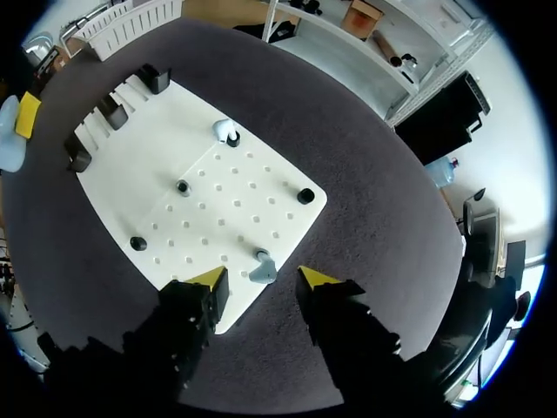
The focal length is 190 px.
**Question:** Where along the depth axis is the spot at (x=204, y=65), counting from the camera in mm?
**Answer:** Depth: 187 mm.

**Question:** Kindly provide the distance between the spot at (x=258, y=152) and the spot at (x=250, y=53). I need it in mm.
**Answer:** I get 186 mm.

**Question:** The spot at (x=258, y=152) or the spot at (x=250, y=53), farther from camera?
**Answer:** The spot at (x=250, y=53) is further.

